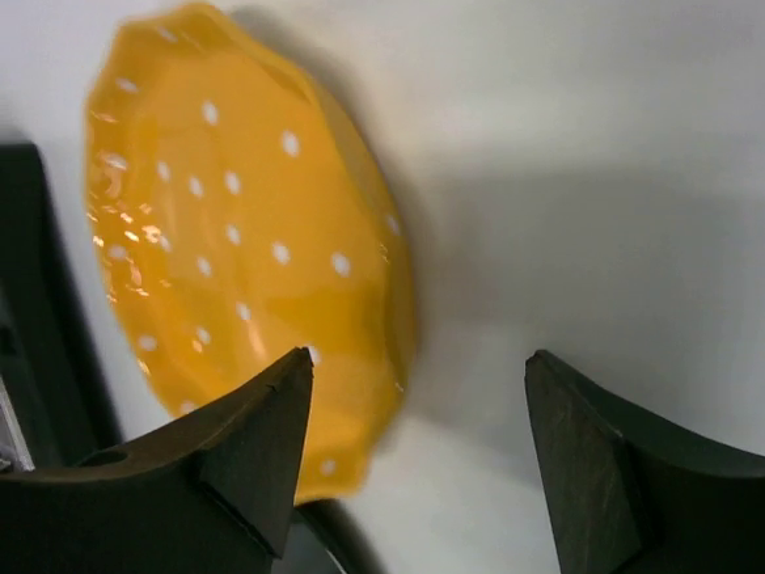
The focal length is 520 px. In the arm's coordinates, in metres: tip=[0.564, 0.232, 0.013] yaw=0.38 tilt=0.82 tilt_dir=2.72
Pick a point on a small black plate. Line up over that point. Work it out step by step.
Small black plate: pixel (322, 560)
Going straight down, the gripper lands at: (459, 335)
Error right in the image ~ -0.060 m
Error up in the image ~ -0.117 m
Image right, in the arm's axes = (cos(yaw), sin(yaw)) = (cos(0.38), sin(0.38)) = (0.929, 0.371)
Image up, in the arm's axes = (-sin(yaw), cos(yaw)) = (-0.371, 0.929)
Move = error right * image right + error up * image up = -0.060 * (0.929, 0.371) + (-0.117) * (-0.371, 0.929) = (-0.012, -0.131) m
Target = tip + move = (0.564, 0.232) + (-0.012, -0.131) = (0.552, 0.101) m
Length of the move = sqrt((-0.012)**2 + (-0.131)**2) = 0.132 m
Already lined up (within 0.02 m)? 0.132 >= 0.02, so no
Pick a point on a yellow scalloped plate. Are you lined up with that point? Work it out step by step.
Yellow scalloped plate: pixel (236, 214)
Going straight down, the gripper lands at: (459, 335)
Error right in the image ~ -0.092 m
Error up in the image ~ 0.032 m
Image right, in the arm's axes = (cos(yaw), sin(yaw)) = (cos(0.38), sin(0.38)) = (0.929, 0.371)
Image up, in the arm's axes = (-sin(yaw), cos(yaw)) = (-0.371, 0.929)
Move = error right * image right + error up * image up = -0.092 * (0.929, 0.371) + 0.032 * (-0.371, 0.929) = (-0.097, -0.004) m
Target = tip + move = (0.564, 0.232) + (-0.097, -0.004) = (0.467, 0.228) m
Length of the move = sqrt((-0.097)**2 + (-0.004)**2) = 0.097 m
Lined up (within 0.02 m)? 0.097 >= 0.02, so no
